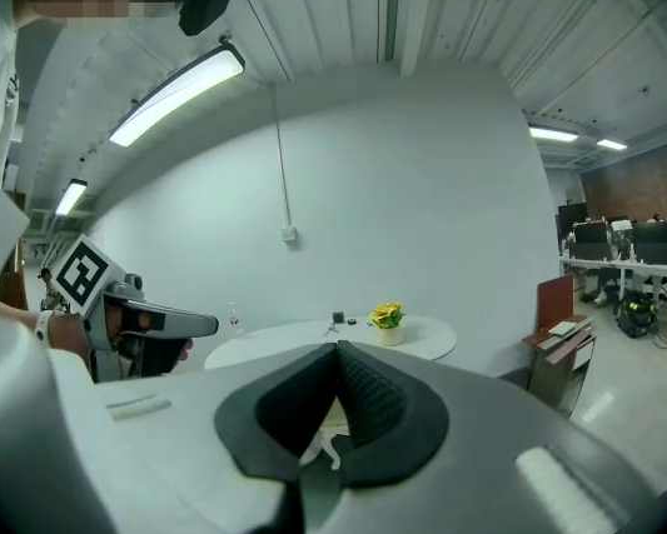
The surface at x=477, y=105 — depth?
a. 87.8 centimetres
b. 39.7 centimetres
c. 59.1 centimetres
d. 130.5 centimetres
a
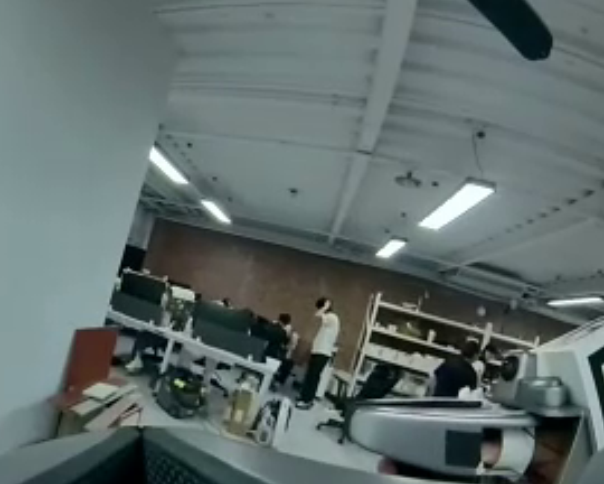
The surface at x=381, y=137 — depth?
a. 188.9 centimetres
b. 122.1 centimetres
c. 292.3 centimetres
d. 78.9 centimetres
c
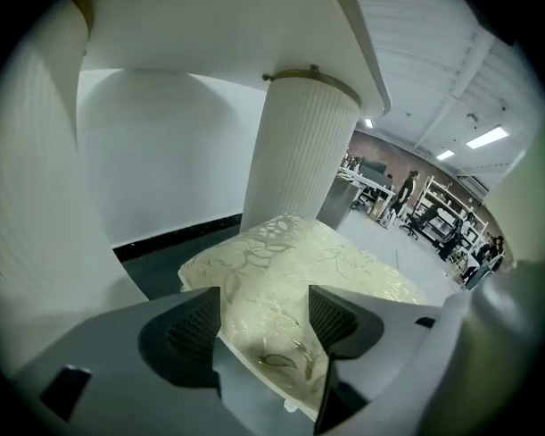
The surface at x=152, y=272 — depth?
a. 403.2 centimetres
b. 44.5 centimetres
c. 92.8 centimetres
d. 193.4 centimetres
b
